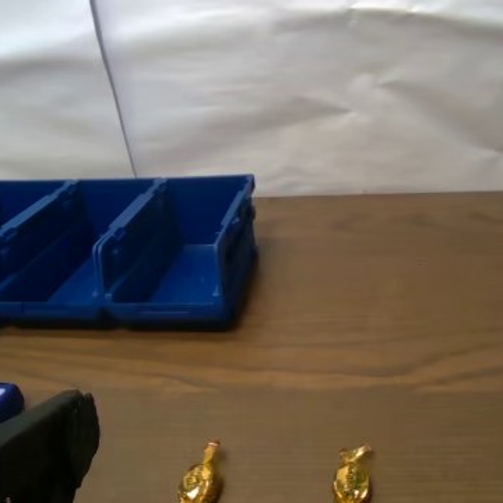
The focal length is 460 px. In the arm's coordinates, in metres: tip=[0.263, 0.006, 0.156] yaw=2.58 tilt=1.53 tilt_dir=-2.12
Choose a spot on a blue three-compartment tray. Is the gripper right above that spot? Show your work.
Blue three-compartment tray: at (127, 252)
Spot straight below the gripper: below the image
Offset right in the image ≈ -0.169 m
Offset up in the image ≈ 0.260 m
Image right, in the arm's axes = (cos(yaw), sin(yaw)) = (cos(2.58), sin(2.58)) = (-0.846, 0.533)
Image up, in the arm's axes = (-sin(yaw), cos(yaw)) = (-0.533, -0.846)
Move = offset right × image right + offset up × image up = -0.169 × (-0.846, 0.533) + 0.260 × (-0.533, -0.846) = (0.004, -0.310) m
New position = tip + move = (0.263, 0.006) + (0.004, -0.310) = (0.267, -0.304) m
Distance to move = √(0.004² + (-0.310)²) = 0.310 m
Lined up (within 0.02 m)? 0.310 ≥ 0.02, so no
